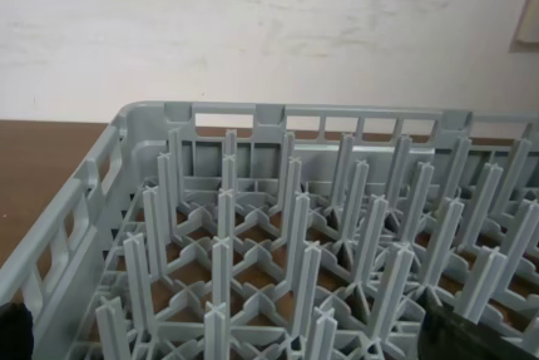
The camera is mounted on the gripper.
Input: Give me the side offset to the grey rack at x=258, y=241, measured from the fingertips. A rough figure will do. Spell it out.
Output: Three centimetres to the right.
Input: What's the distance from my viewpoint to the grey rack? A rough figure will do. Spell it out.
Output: Thirty-seven centimetres.
